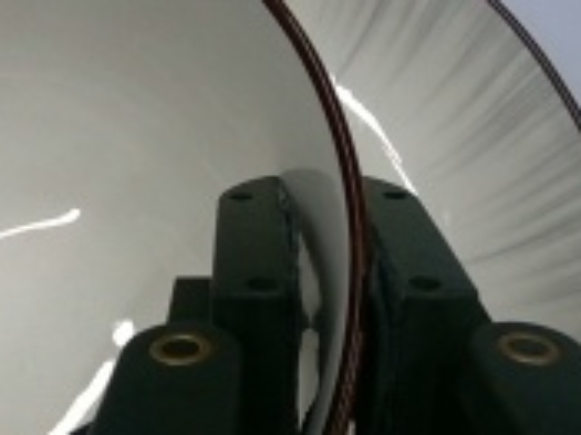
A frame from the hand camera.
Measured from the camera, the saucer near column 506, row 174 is 5.1 inches away.
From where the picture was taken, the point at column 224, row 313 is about 3.2 inches away.
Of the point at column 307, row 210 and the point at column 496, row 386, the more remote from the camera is the point at column 307, row 210.
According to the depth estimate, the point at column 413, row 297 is 3.2 inches from the camera.
